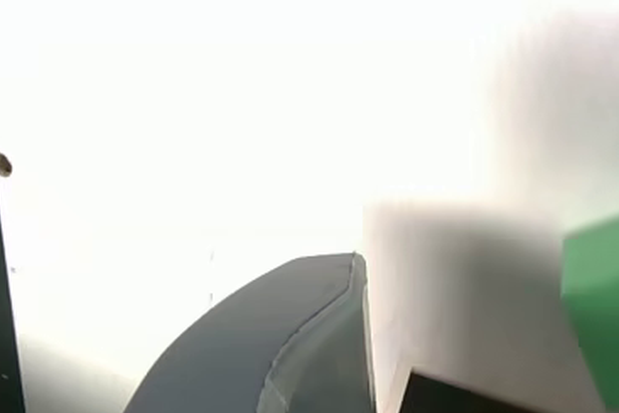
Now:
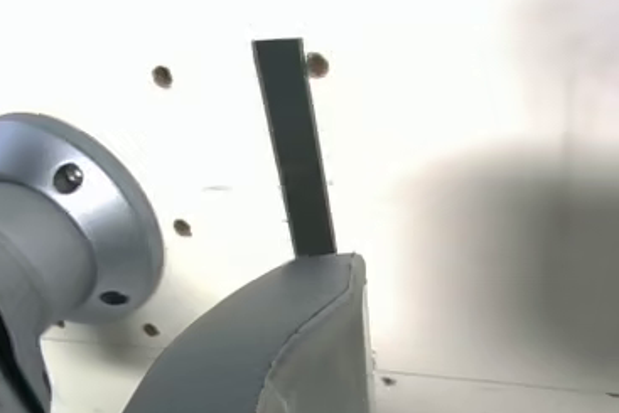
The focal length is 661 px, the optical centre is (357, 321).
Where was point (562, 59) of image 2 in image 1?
[206, 231]
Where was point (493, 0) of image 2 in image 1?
[152, 164]
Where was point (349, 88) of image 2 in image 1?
[30, 194]
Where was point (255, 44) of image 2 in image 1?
out of view
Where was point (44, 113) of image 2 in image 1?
out of view
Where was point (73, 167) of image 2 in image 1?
out of view
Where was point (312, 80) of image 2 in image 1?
out of view
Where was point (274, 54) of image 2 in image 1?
out of view
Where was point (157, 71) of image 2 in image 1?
out of view
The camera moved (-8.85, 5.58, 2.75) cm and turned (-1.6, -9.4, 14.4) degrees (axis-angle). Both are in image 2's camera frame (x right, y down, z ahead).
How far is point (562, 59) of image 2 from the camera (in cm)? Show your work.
Same point in image 1: (206, 231)
Lens distortion: small
Without the rotation = (206, 231) rotated by (1.6, 9.4, -14.4) degrees = (296, 241)
Parallax in x = 296 - 562 = -266 px
Pixels from centre = 296 - 357 = -61 px
Depth = (focal length * move right - pixels from centre * move ahead) / parallax = (661 * (-8.85) - (-61) * 2.75) / (-266) = (-5849.85 - (-167.75)) / (-266) = -5682.1 / (-266) = 21.4 cm
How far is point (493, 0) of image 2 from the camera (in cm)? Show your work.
Same point in image 1: (152, 164)
Lens distortion: small
Without the rotation = (152, 164) rotated by (1.6, 9.4, -14.4) degrees = (231, 192)
Parallax in x = 231 - 493 = -262 px
Pixels from centre = 231 - 357 = -126 px
Depth = (focal length * move right - pixels from centre * move ahead) / parallax = (661 * (-8.85) - (-126) * 2.75) / (-262) = (-5849.85 - (-346.5)) / (-262) = -5503.35 / (-262) = 21.0 cm
